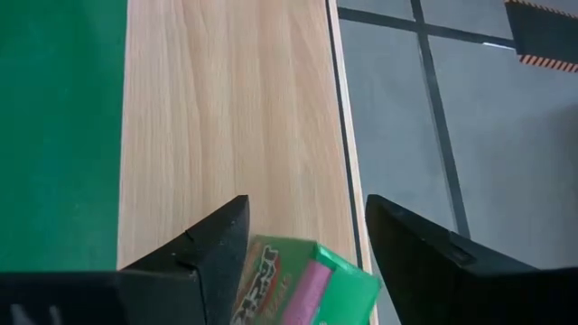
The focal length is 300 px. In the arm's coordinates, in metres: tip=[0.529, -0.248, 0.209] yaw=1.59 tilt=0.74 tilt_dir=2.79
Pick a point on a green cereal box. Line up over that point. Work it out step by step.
Green cereal box: pixel (302, 280)
Where the gripper would land: (244, 236)
Offset right in the image: about 0.007 m
Offset up in the image: about -0.026 m
Image right, in the arm's axes = (cos(yaw), sin(yaw)) = (cos(1.59), sin(1.59)) = (-0.019, 1.000)
Image up, in the arm's axes = (-sin(yaw), cos(yaw)) = (-1.000, -0.019)
Move = offset right * image right + offset up * image up = 0.007 * (-0.019, 1.000) + (-0.026) * (-1.000, -0.019) = (0.026, 0.007) m
New position = tip + move = (0.529, -0.248) + (0.026, 0.007) = (0.555, -0.241) m
Distance to move = sqrt(0.026^2 + 0.007^2) = 0.027 m
Lined up to begin with (within 0.02 m)? 0.027 >= 0.02, so no
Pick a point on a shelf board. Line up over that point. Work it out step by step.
Shelf board: pixel (234, 117)
Where the gripper would land: (244, 236)
Offset right in the image: about -0.015 m
Offset up in the image: about 0.098 m
Image right, in the arm's axes = (cos(yaw), sin(yaw)) = (cos(1.59), sin(1.59)) = (-0.019, 1.000)
Image up, in the arm's axes = (-sin(yaw), cos(yaw)) = (-1.000, -0.019)
Move = offset right * image right + offset up * image up = -0.015 * (-0.019, 1.000) + 0.098 * (-1.000, -0.019) = (-0.098, -0.017) m
New position = tip + move = (0.529, -0.248) + (-0.098, -0.017) = (0.431, -0.265) m
Distance to move = sqrt((-0.098)^2 + (-0.017)^2) = 0.099 m
Lined up to begin with (within 0.02 m)? 0.099 >= 0.02, so no
